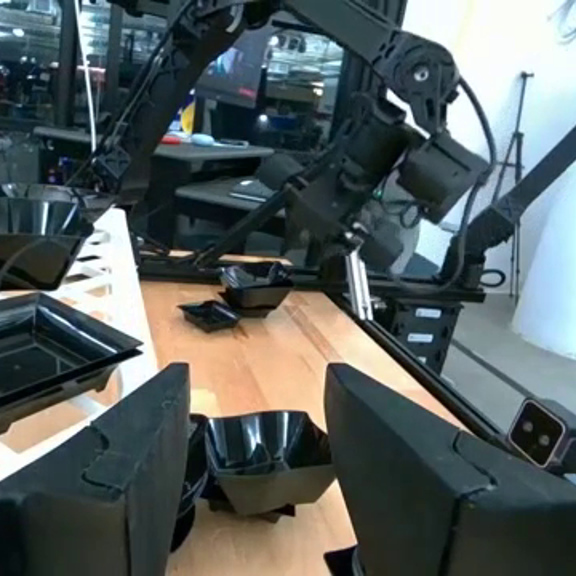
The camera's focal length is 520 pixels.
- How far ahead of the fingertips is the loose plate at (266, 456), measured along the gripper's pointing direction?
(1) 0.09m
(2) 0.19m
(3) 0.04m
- (2) 0.19m
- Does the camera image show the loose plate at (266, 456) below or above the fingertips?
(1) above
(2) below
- (2) below
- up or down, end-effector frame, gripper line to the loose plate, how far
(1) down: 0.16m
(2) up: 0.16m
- (1) down: 0.16m
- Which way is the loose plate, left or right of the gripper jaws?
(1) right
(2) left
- (1) right
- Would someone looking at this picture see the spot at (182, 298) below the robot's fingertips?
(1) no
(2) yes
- (1) no
